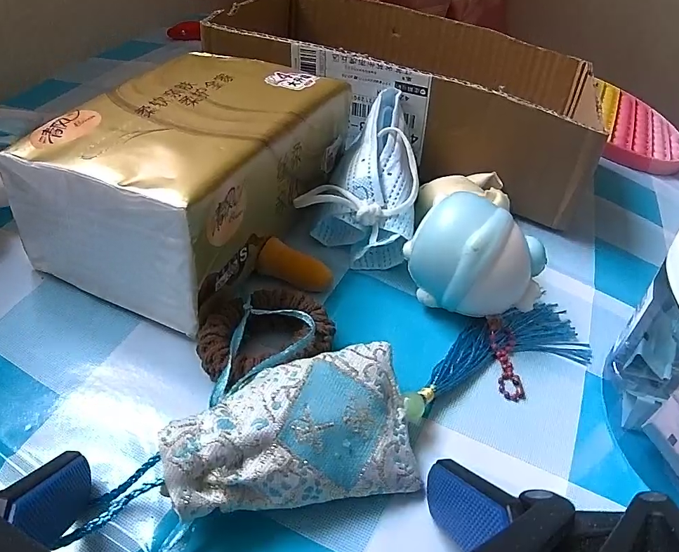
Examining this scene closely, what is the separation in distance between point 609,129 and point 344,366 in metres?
0.365

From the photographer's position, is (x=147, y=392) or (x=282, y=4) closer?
(x=147, y=392)

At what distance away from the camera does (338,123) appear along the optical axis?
235 mm

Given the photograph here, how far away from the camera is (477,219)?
0.608 ft

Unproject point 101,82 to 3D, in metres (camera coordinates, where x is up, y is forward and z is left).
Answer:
(0.159, 0.366, 0.182)

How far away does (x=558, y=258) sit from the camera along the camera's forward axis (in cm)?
24.9

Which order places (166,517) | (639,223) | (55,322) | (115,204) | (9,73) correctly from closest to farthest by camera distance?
(166,517) < (115,204) < (55,322) < (639,223) < (9,73)

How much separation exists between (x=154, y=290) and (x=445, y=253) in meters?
0.103

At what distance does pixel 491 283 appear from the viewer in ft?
0.603

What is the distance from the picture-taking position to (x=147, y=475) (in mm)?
139

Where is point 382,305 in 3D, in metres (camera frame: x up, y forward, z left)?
(-0.012, 0.207, -0.017)

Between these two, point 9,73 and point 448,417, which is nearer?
point 448,417

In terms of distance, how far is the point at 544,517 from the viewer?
3.40 inches

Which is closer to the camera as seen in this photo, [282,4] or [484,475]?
[484,475]

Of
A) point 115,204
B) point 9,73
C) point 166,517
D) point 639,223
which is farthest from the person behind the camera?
point 9,73

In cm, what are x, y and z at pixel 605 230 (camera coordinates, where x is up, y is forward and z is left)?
(3.0, 28.1, -15.8)

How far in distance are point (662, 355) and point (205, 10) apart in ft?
1.918

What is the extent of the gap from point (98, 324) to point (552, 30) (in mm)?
1087

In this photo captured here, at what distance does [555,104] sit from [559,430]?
25.2cm

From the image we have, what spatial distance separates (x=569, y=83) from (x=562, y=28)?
793 millimetres

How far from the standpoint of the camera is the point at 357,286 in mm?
213

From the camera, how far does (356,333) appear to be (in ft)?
0.636

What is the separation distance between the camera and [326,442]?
132 mm
